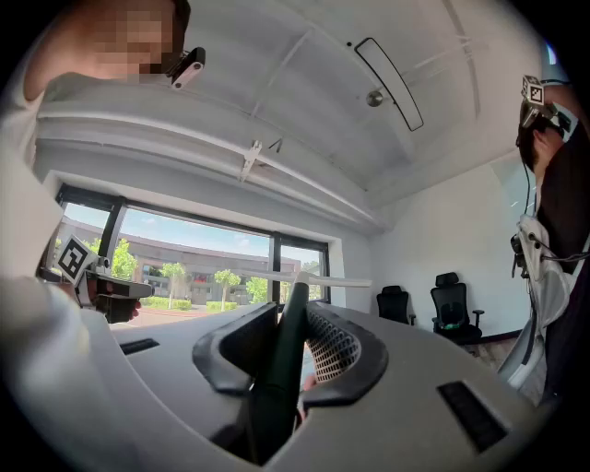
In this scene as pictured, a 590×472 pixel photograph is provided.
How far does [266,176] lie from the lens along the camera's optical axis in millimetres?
1106

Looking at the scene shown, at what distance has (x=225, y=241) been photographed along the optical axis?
1423mm

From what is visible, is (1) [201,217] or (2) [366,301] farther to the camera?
(2) [366,301]

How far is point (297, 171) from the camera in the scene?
1041 millimetres

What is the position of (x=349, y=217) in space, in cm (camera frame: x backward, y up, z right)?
(-177.7, 22.2, 75.6)

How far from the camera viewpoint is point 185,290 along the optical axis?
105.9 centimetres

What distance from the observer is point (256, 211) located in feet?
4.347

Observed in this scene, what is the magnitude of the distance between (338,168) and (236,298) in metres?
2.716

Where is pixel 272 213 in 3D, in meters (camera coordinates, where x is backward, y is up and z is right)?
(-1.426, 0.211, -0.214)

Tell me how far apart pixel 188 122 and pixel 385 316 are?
125.37 inches

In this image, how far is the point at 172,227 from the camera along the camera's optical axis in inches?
44.32

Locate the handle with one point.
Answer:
[278,369]

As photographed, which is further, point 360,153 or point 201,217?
point 360,153

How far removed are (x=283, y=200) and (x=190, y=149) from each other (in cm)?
99.0

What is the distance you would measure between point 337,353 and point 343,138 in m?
2.573

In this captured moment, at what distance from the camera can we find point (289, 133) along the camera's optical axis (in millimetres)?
1834

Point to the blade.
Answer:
(318, 279)

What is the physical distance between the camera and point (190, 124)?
23.37 inches

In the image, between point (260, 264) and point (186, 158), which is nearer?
point (186, 158)
